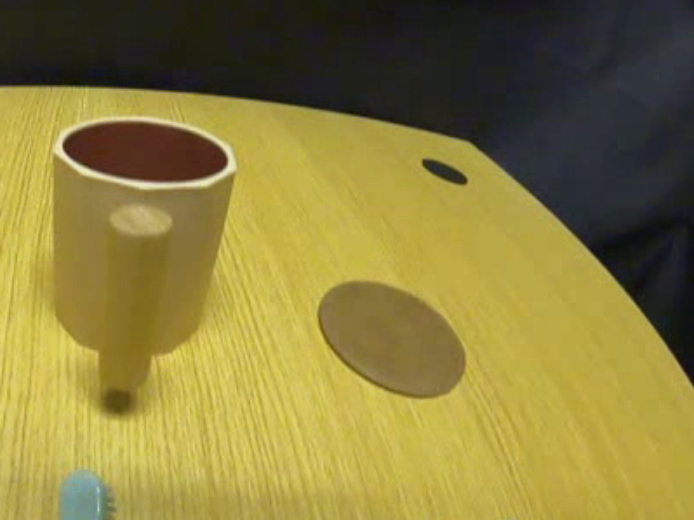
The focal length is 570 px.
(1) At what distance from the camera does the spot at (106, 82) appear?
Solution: 54.5cm
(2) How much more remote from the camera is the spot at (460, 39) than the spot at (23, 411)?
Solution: 46.6cm
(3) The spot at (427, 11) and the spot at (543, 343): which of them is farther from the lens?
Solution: The spot at (427, 11)
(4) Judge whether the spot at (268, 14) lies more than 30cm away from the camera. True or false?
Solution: True
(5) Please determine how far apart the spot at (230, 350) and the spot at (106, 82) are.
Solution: 44.0cm
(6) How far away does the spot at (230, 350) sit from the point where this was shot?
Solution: 25.5cm
